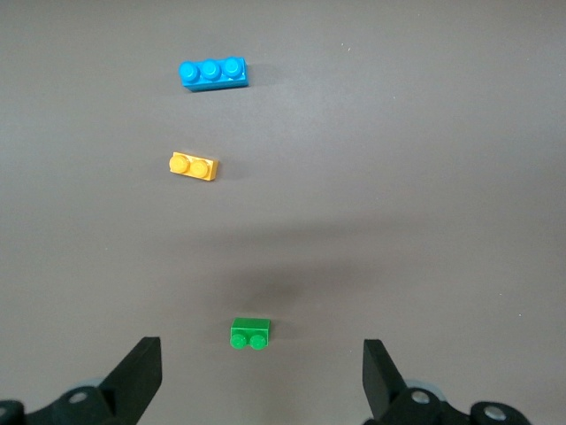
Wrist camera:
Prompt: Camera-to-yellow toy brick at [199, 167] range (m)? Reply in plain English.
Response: The camera is 0.511 metres from the yellow toy brick at [199, 167].

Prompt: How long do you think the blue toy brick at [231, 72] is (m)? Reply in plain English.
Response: It's 0.093 metres long.

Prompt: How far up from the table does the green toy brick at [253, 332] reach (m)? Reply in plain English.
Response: Its top is 0.046 metres up.

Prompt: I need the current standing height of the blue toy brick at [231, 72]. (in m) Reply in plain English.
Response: It's 0.050 metres tall.

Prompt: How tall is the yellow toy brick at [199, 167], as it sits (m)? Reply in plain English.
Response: It's 0.046 metres tall.

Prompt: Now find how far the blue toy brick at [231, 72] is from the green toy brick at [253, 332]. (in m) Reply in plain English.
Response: roughly 0.404 metres

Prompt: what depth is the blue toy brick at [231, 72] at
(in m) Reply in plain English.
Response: I'd estimate 0.487 metres.

